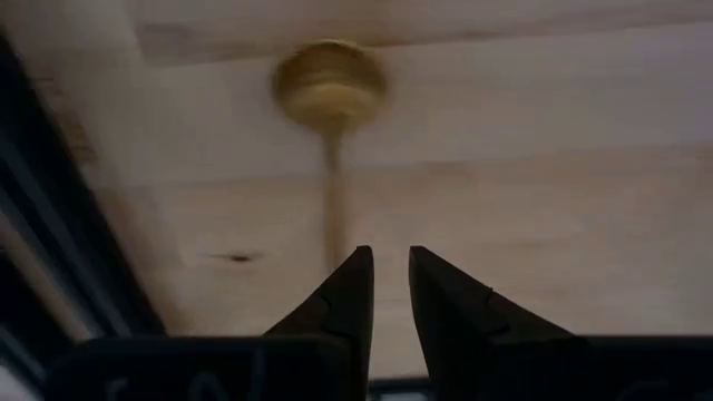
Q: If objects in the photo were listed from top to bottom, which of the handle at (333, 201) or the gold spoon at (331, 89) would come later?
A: the handle
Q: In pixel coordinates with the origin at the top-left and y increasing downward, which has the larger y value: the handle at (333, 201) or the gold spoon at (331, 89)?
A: the handle
